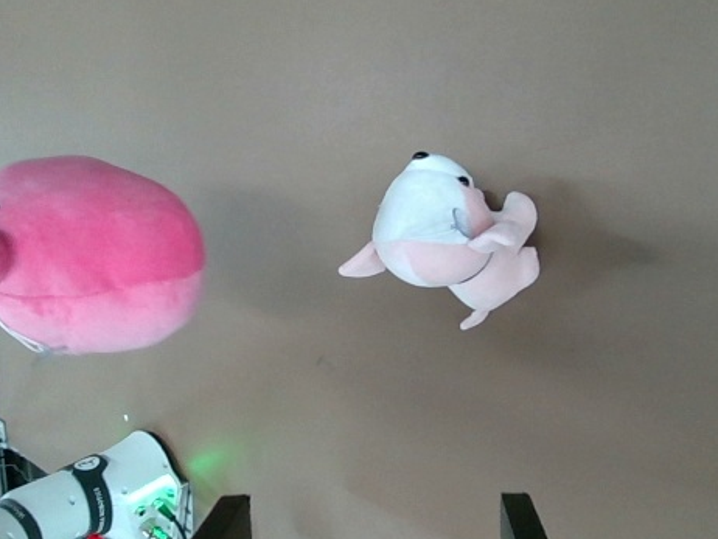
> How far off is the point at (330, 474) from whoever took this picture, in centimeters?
83.4 cm
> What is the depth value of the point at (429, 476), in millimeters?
725 mm
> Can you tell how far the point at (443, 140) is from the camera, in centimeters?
64.7 cm
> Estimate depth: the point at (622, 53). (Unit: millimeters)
521 mm
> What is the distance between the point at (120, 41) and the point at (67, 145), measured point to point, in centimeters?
24.6 cm
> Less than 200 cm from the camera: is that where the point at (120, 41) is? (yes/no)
yes
